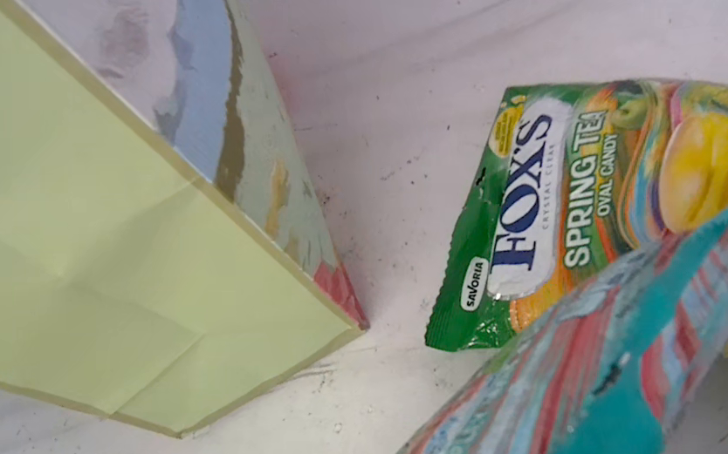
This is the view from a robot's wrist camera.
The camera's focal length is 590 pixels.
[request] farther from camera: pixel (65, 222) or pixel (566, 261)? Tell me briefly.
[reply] Pixel (566, 261) sits farther back.
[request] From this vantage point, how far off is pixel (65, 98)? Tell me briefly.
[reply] Depth: 0.157 meters.
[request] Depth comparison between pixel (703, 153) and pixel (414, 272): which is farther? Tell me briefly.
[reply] Pixel (414, 272), it's more distant.
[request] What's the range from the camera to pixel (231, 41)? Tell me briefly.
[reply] Depth: 0.214 meters.
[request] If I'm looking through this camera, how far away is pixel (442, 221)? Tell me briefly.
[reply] 0.296 meters or so.
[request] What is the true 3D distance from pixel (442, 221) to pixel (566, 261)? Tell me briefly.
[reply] About 0.081 meters.
